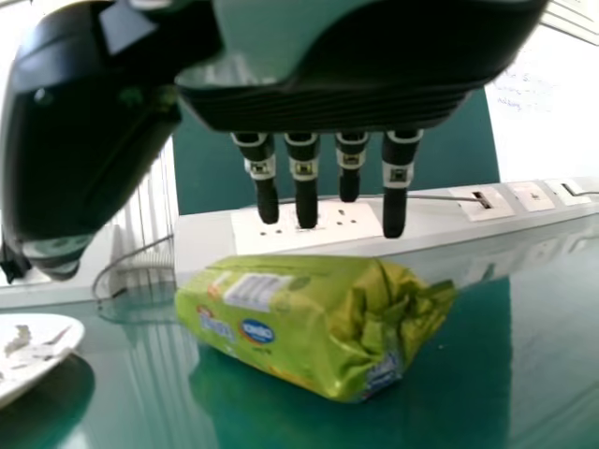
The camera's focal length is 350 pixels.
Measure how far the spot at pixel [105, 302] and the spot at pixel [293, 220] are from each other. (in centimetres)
29.0

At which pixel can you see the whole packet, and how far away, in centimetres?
[304, 319], 10.4 cm

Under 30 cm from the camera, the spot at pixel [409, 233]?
No

